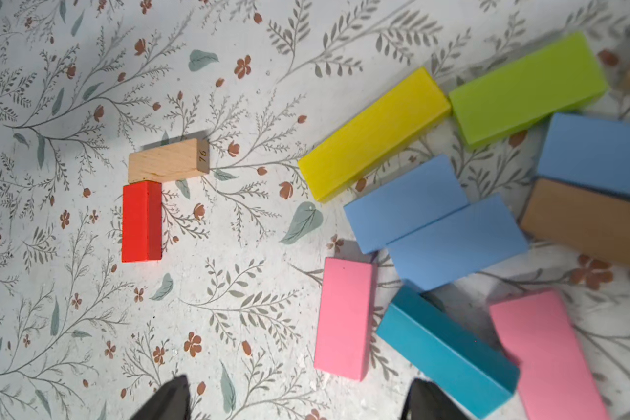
> How wide is the pink block located at 344,318 from the gripper's point of view, in cm?
3 cm.
> How much distance separates the camera from the teal block located at 446,350, in cm?
15 cm.
